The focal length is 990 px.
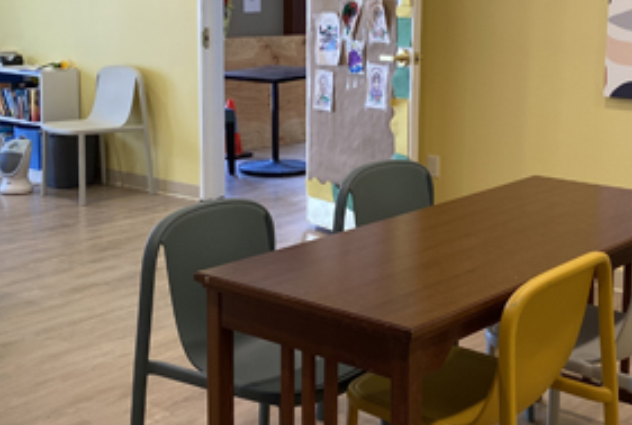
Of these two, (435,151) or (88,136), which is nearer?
(435,151)

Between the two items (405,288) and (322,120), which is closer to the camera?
(405,288)

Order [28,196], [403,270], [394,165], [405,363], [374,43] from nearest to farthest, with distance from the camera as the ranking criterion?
[405,363] → [403,270] → [394,165] → [374,43] → [28,196]

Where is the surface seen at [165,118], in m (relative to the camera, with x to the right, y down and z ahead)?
(-0.97, -0.61, 6.46)

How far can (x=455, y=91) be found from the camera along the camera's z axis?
197 inches

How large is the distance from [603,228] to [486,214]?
0.33 metres

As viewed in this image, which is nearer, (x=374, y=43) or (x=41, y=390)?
(x=41, y=390)

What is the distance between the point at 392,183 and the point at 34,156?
13.8 feet

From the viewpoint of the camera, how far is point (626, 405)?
3366 millimetres

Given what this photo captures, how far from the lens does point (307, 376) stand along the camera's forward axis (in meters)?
2.11

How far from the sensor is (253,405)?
10.9ft

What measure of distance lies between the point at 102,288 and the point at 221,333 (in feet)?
8.14

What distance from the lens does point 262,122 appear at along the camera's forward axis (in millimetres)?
8166

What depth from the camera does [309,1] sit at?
5383mm

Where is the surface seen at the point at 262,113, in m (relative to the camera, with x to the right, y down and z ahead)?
(-0.44, -0.81, 8.15)

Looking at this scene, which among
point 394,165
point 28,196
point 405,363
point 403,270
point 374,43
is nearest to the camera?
point 405,363

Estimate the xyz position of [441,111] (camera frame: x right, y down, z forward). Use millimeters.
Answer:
(651, -523, 5081)

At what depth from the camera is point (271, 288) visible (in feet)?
6.85

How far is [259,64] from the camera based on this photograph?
316 inches

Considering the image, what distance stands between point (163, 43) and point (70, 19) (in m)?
0.94

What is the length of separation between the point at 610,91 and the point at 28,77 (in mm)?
4190

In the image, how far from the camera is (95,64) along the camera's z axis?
22.4ft

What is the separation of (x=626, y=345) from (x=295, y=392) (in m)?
0.84
